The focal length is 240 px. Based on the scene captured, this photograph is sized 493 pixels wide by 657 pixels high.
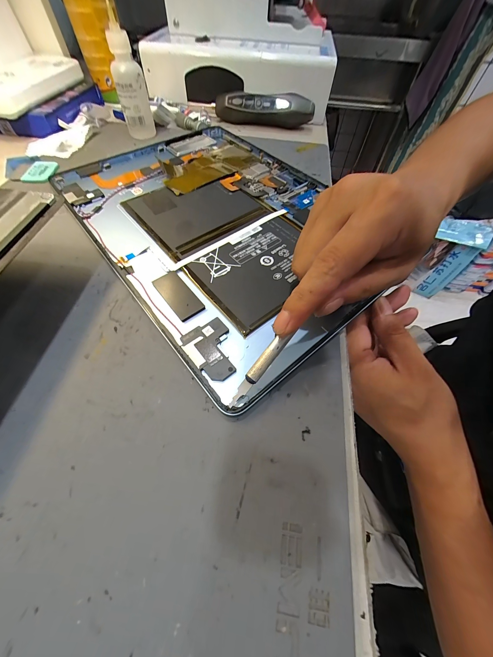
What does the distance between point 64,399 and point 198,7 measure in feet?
1.858

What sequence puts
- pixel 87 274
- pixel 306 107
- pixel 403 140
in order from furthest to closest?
pixel 403 140 → pixel 306 107 → pixel 87 274

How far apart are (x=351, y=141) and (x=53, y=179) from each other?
2.043 metres

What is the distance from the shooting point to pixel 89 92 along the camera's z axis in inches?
15.16

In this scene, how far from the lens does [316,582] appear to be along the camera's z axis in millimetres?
100

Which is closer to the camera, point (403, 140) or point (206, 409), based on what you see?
point (206, 409)

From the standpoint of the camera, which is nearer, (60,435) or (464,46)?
(60,435)

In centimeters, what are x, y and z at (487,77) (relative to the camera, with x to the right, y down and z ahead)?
(78.0, -81.5, 77.0)

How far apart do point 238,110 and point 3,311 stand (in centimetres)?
39.8

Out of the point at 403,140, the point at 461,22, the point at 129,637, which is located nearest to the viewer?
the point at 129,637

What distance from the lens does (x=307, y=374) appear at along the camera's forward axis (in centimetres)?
14.9

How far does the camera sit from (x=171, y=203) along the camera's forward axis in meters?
0.235

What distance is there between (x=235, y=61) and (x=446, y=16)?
1231 millimetres

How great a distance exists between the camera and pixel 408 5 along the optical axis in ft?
3.572

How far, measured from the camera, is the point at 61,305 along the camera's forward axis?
0.171 m

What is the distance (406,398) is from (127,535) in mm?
169

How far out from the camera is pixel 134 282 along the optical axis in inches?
7.27

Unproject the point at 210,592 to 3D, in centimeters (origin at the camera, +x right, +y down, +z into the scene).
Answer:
(-1.5, 10.7, 9.6)

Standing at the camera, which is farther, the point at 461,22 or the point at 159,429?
the point at 461,22

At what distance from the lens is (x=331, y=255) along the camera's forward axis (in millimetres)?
119

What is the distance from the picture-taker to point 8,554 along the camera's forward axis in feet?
0.330

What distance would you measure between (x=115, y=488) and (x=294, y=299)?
12.7 cm

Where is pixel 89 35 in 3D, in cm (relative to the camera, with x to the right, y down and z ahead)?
(-22.7, -42.4, 34.4)
